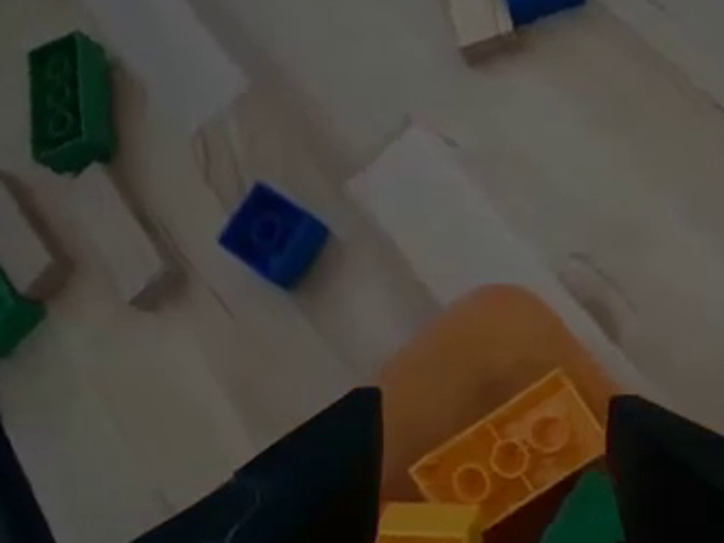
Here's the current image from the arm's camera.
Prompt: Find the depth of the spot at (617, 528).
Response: approximately 8.1 in

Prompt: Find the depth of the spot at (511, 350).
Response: approximately 10.3 in

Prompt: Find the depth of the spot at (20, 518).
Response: approximately 13.0 in

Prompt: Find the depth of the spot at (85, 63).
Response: approximately 14.5 in

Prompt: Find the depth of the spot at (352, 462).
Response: approximately 3.2 in

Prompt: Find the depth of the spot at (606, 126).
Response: approximately 10.9 in

